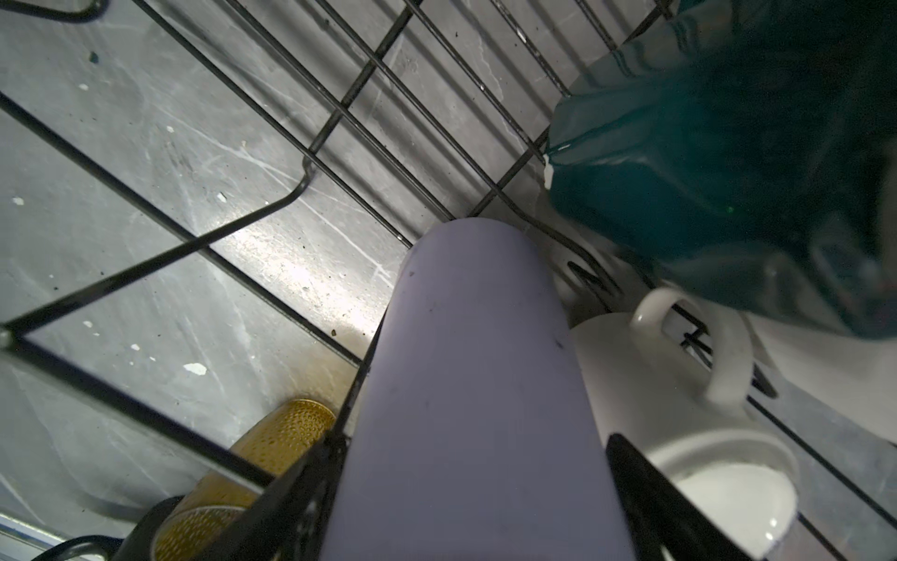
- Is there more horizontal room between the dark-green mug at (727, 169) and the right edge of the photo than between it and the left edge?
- no
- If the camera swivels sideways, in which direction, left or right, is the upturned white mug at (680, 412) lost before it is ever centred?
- left
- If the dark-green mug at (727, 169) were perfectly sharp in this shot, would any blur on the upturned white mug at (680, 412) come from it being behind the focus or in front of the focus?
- behind the focus
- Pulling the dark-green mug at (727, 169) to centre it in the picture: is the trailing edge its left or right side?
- right
